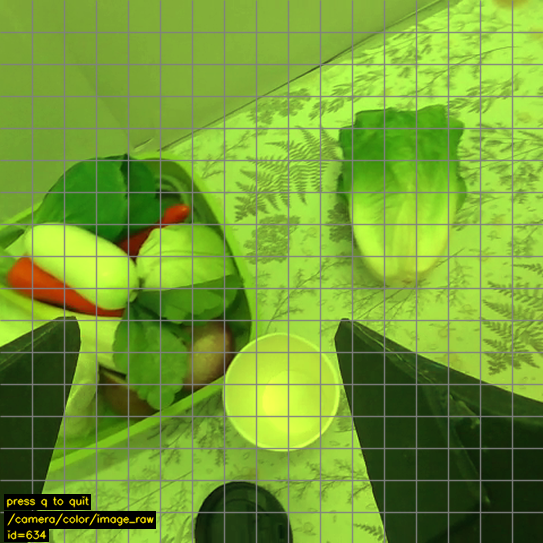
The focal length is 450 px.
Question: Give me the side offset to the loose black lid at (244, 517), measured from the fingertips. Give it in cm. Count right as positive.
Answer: +3.1

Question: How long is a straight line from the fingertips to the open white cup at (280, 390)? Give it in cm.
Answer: 26.7

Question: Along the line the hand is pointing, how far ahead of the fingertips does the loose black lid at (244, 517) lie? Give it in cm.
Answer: 0.7

